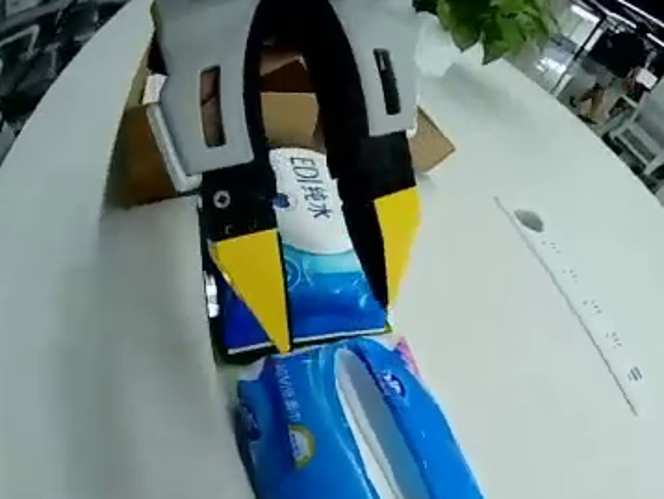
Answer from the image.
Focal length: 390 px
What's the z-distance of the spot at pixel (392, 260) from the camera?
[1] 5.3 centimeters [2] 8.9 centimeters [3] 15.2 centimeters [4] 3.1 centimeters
[3]

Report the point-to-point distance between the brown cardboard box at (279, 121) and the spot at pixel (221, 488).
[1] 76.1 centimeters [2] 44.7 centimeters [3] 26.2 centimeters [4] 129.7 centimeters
[3]

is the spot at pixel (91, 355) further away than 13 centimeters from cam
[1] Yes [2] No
[1]

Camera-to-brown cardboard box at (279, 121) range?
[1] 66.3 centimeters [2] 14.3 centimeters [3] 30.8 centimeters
[3]

